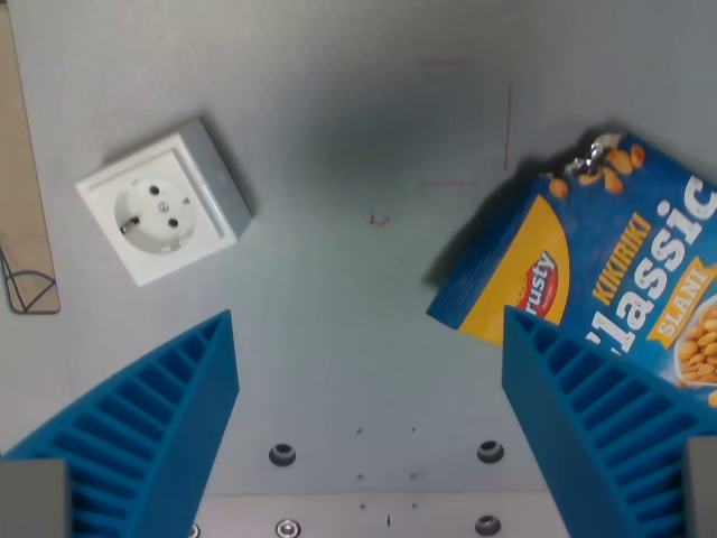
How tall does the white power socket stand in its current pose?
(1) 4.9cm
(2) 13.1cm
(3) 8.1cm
1
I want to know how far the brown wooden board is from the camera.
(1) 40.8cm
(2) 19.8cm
1
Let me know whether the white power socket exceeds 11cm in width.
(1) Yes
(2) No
2
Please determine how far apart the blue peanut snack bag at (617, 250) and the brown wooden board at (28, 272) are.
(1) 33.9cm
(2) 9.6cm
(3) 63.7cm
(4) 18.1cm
1
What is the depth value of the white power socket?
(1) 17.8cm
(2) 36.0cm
2
